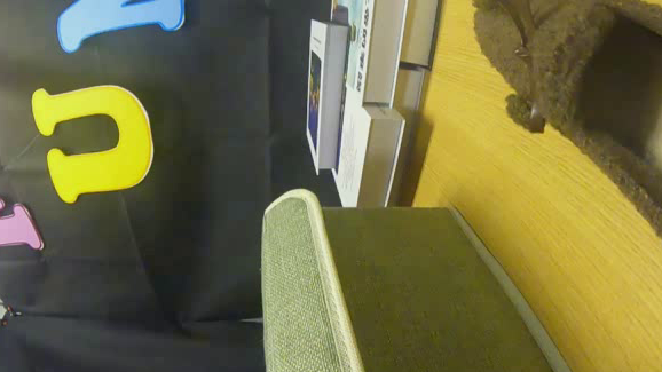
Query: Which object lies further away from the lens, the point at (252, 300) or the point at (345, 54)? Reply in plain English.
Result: Looks like the point at (252, 300).
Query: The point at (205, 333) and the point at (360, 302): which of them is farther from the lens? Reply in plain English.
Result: The point at (205, 333) is the farther one.
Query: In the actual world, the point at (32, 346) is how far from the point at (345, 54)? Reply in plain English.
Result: It comes to 132.2 cm.
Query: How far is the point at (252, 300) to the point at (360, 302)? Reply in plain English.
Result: Estimated: 98.0 cm.
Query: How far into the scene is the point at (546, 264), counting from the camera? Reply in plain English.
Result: Depth: 22.3 cm.
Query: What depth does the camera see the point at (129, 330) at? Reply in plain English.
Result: Looks like 99.5 cm.
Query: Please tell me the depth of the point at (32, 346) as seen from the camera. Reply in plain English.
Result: Maybe 85.6 cm.
